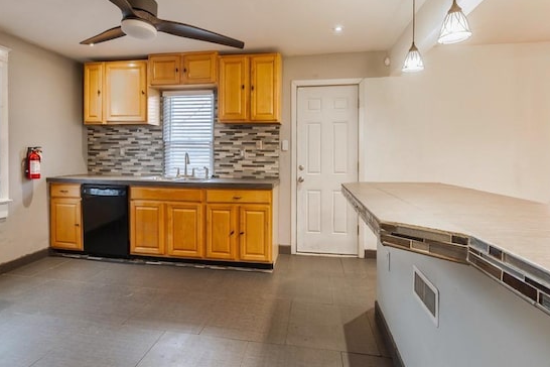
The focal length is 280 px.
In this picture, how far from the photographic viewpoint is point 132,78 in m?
3.39

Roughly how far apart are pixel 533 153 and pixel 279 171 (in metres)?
2.77

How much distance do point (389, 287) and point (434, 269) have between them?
2.32 feet

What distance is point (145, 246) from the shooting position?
314cm

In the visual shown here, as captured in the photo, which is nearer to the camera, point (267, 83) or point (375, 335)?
point (375, 335)

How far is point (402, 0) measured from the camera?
6.99 ft

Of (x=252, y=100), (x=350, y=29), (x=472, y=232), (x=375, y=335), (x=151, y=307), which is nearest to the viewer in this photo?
(x=472, y=232)

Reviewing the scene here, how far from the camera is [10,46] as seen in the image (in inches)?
116

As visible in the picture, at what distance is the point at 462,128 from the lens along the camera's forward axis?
2.95m

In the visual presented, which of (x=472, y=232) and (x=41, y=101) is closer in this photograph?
(x=472, y=232)

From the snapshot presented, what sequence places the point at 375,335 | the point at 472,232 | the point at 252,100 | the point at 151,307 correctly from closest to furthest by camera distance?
the point at 472,232 → the point at 375,335 → the point at 151,307 → the point at 252,100

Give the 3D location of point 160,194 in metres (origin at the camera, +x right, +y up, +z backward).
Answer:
(-1.24, -0.11, -3.07)

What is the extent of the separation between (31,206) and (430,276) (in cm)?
394

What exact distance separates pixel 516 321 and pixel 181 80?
3440 millimetres

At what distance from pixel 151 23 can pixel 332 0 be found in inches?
54.2

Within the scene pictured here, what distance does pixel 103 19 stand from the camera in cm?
260

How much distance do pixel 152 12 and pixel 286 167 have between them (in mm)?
2038

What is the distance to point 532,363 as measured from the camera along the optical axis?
600 millimetres

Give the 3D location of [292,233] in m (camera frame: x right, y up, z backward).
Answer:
(0.22, -0.61, -3.42)

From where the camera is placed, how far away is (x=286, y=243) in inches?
136

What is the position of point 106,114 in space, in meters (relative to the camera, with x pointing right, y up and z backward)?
(-2.07, 0.85, -3.50)

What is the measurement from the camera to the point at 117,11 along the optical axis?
2.45 meters

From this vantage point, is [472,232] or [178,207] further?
[178,207]
